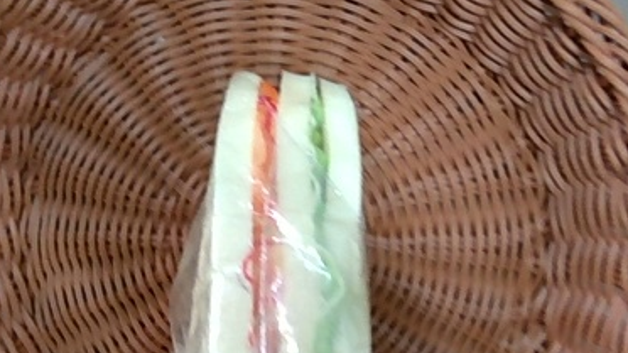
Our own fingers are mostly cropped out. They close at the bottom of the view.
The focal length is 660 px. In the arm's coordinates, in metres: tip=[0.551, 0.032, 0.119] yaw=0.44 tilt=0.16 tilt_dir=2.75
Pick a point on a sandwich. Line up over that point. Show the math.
Sandwich: at (277, 291)
Where the gripper would land: (247, 314)
Error right in the picture ≈ 0.008 m
Error up in the picture ≈ 0.004 m
Picture right, in the arm's axes = (cos(yaw), sin(yaw)) = (cos(0.44), sin(0.44)) = (0.905, 0.426)
Picture up, in the arm's axes = (-sin(yaw), cos(yaw)) = (-0.426, 0.905)
Move = error right × picture right + error up × picture up = 0.008 × (0.905, 0.426) + 0.004 × (-0.426, 0.905) = (0.006, 0.007) m
Target = tip + move = (0.551, 0.032) + (0.006, 0.007) = (0.557, 0.039) m
Distance to move = √(0.006² + 0.007²) = 0.009 m
Lined up before the move (within 0.02 m)? 0.009 < 0.02, so yes
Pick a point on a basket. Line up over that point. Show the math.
Basket: at (41, 141)
Where the gripper would land: (247, 314)
Error right in the picture ≈ -0.103 m
Error up in the picture ≈ 0.043 m
Picture right, in the arm's axes = (cos(yaw), sin(yaw)) = (cos(0.44), sin(0.44)) = (0.905, 0.426)
Picture up, in the arm's axes = (-sin(yaw), cos(yaw)) = (-0.426, 0.905)
Move = error right × picture right + error up × picture up = -0.103 × (0.905, 0.426) + 0.043 × (-0.426, 0.905) = (-0.112, -0.005) m
Target = tip + move = (0.551, 0.032) + (-0.112, -0.005) = (0.439, 0.027) m
Distance to move = √((-0.112)² + (-0.005)²) = 0.112 m
Lined up before the move (within 0.02 m)? 0.112 ≥ 0.02, so no
